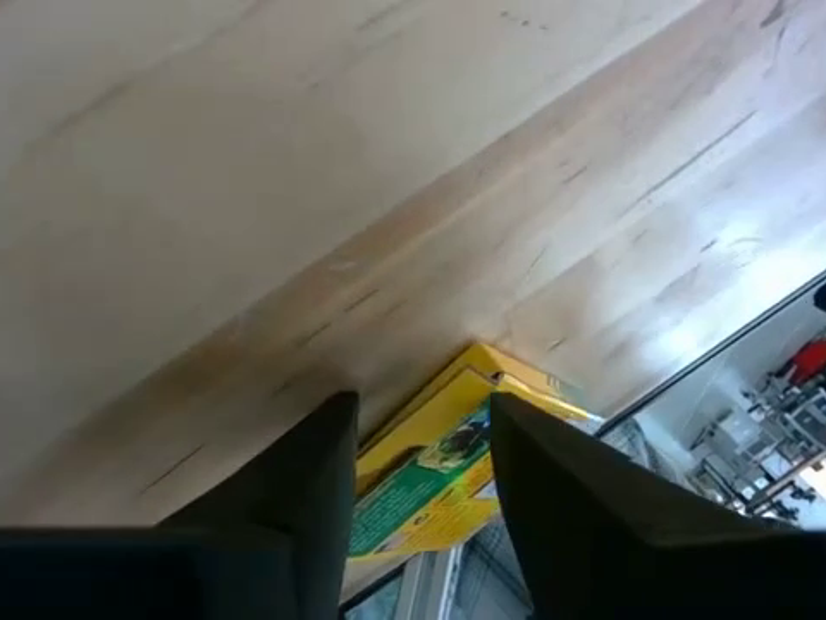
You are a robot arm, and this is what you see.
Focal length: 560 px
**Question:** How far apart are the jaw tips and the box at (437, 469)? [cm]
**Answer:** 3.7 centimetres

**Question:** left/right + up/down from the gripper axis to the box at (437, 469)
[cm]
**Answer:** 0.7 centimetres right, 2.9 centimetres down

